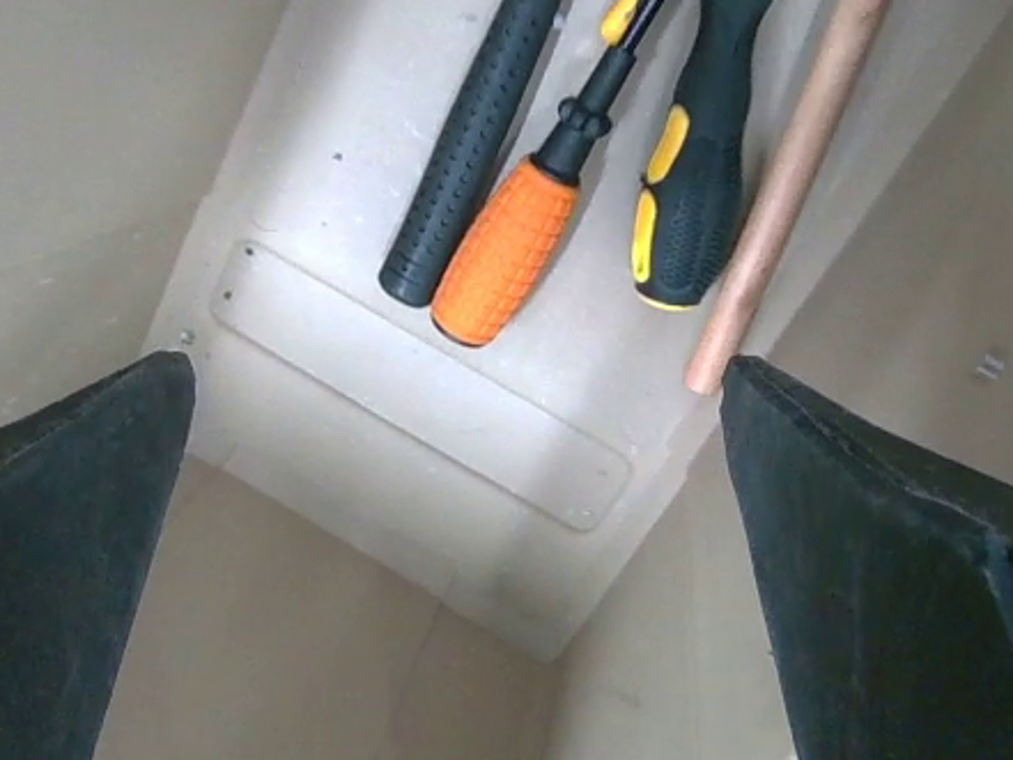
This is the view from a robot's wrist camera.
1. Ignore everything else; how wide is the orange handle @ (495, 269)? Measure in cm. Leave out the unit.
2.7
